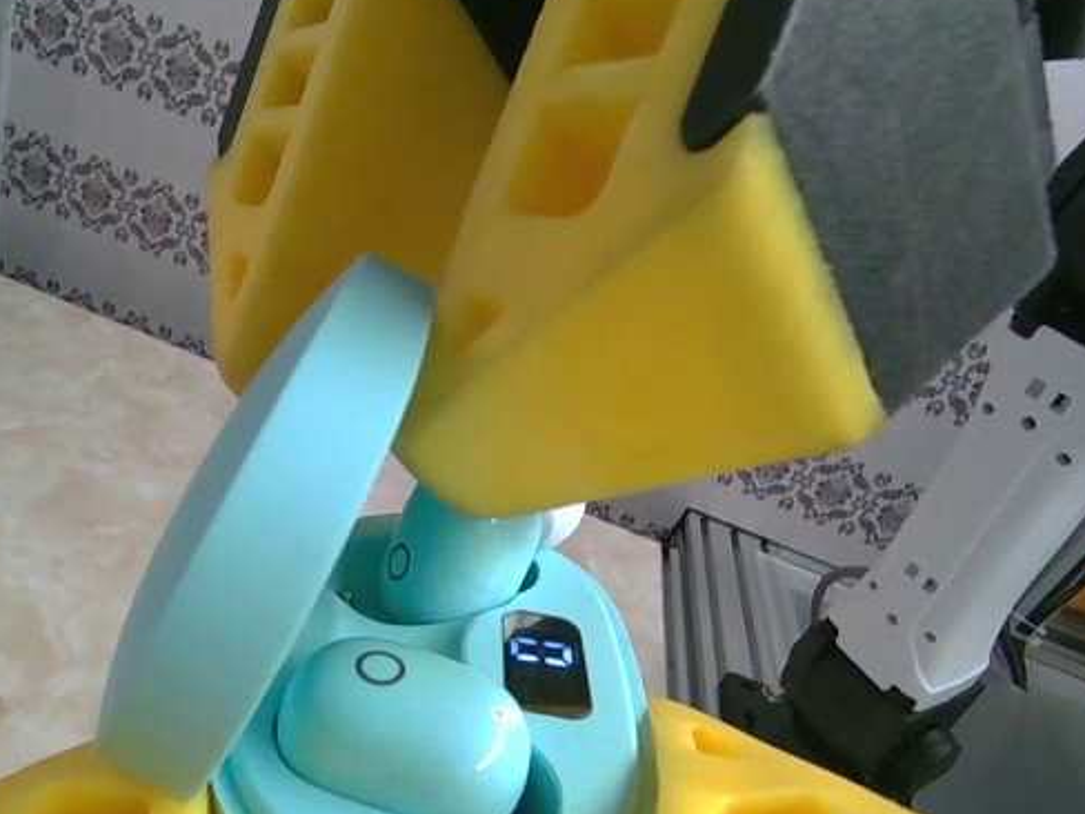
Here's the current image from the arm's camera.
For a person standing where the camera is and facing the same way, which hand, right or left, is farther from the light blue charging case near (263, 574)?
right
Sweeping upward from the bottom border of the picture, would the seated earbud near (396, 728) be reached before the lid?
yes
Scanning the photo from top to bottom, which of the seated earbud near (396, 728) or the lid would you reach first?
the lid
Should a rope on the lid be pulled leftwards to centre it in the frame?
no
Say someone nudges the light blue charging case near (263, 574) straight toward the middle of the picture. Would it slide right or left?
right
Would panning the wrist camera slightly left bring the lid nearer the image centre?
yes
